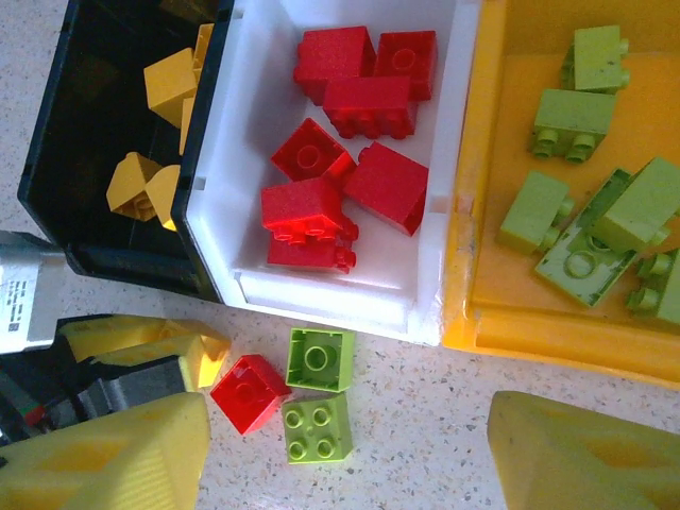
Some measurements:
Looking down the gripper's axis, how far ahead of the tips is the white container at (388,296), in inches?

3.9

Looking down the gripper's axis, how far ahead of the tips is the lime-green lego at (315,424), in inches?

3.6

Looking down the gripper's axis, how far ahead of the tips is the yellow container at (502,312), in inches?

3.2

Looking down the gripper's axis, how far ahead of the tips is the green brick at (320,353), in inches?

4.6

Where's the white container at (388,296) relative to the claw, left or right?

right

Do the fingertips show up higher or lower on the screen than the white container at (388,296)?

lower

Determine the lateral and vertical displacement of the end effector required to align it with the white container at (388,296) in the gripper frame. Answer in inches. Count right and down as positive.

(0.8, 1.2)

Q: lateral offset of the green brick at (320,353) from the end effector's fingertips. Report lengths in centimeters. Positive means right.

-1.4

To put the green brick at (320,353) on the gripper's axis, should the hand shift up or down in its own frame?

down

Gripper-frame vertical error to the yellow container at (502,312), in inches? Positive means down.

1.1

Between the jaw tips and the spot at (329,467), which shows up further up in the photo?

the jaw tips

